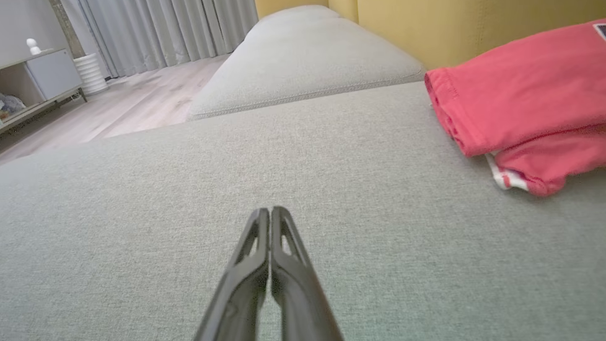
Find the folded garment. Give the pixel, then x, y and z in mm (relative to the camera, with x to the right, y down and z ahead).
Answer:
(539, 100), at (178, -52, 253)

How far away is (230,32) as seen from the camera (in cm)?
363.0

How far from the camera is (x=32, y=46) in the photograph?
2.43 m

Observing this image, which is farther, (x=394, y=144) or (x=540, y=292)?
(x=394, y=144)

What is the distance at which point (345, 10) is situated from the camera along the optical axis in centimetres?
175.6

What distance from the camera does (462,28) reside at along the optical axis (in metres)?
0.61

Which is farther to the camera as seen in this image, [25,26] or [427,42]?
[25,26]

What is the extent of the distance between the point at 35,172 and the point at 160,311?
0.38m

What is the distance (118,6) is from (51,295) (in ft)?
13.94

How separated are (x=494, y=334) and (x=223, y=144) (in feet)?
0.97

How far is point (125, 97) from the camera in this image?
8.683 ft

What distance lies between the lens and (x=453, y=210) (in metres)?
0.22

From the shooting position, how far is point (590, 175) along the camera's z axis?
0.762 feet

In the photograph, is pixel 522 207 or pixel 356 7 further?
pixel 356 7

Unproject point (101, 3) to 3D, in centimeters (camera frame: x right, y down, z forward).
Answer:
(-232.9, -194.5, 337.9)

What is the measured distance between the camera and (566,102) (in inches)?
9.51

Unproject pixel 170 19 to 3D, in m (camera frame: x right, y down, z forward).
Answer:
(-1.551, -1.764, 3.519)

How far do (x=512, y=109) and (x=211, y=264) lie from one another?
255mm
